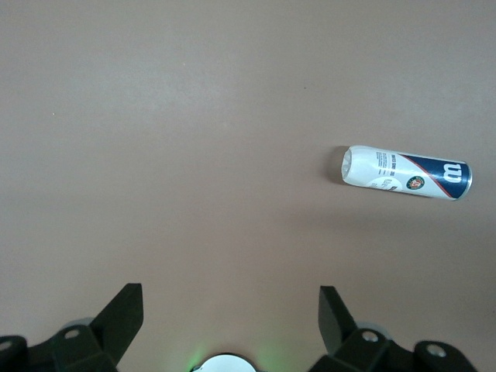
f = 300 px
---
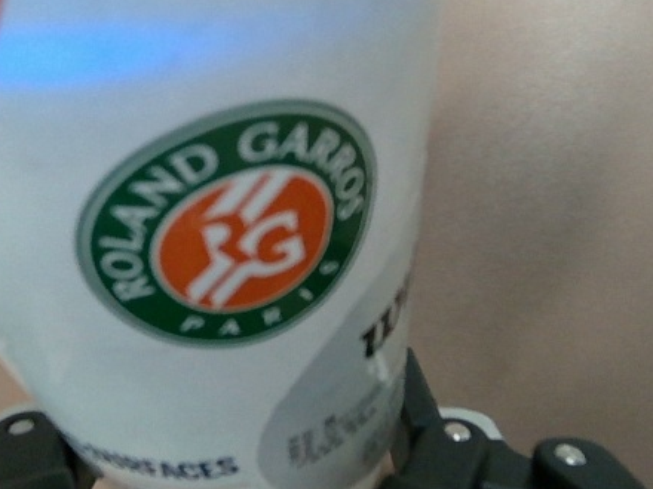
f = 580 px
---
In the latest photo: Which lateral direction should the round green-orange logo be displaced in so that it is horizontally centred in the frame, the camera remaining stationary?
right
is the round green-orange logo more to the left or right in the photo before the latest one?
right
